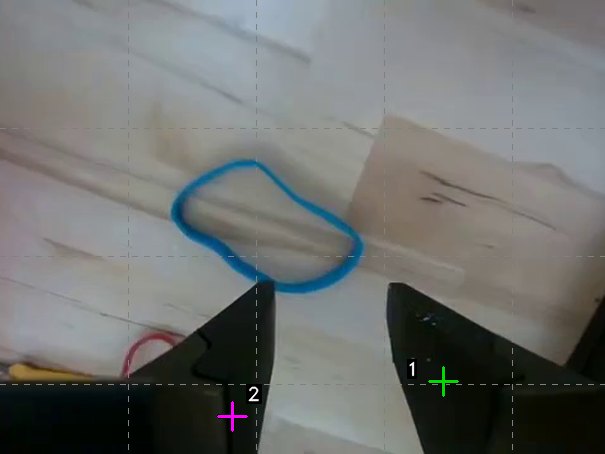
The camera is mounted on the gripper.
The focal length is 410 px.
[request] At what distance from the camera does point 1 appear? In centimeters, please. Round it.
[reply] 7 cm
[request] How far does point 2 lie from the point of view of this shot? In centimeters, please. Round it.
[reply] 6 cm
